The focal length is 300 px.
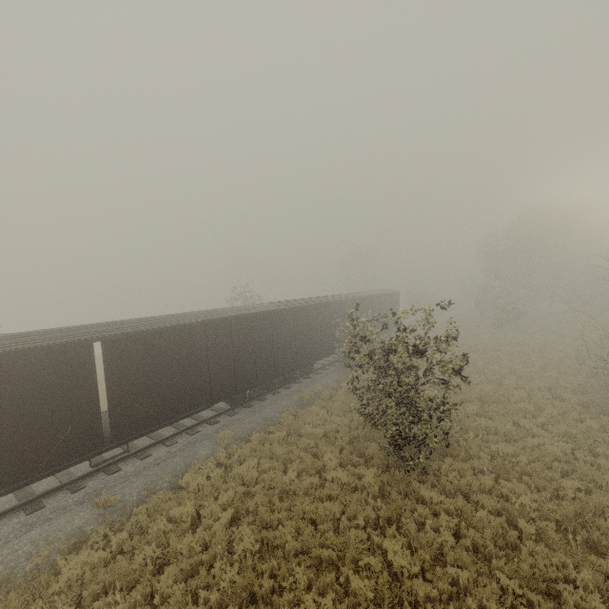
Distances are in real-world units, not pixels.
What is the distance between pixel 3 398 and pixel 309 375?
14.9 metres

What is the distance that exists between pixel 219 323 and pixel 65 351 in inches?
216

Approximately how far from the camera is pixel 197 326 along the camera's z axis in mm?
12359

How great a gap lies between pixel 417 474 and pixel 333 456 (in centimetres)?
288

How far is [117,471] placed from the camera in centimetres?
1041

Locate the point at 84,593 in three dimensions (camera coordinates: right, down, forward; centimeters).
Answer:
(-479, 628, 662)

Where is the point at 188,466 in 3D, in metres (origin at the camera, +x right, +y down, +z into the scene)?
(-4.15, 5.82, 10.92)

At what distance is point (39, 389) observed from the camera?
8.37 meters

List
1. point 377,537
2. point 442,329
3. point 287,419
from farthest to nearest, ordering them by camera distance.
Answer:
point 442,329 → point 287,419 → point 377,537

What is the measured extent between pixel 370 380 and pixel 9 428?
10.8m

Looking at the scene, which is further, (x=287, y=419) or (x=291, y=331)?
(x=291, y=331)

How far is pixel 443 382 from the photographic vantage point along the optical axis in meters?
8.89

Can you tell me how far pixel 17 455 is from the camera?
26.2 ft

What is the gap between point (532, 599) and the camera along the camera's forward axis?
19.4 ft

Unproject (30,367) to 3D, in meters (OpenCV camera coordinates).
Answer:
(-7.40, 1.71, 8.23)

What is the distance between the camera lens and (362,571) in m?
7.04

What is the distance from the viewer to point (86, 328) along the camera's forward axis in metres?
10.1

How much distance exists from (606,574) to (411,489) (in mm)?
4211

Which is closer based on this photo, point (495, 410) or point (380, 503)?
point (380, 503)

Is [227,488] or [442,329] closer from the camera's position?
[227,488]

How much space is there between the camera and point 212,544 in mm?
7508

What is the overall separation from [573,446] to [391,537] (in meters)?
8.00

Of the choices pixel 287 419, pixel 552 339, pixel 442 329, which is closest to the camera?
pixel 287 419
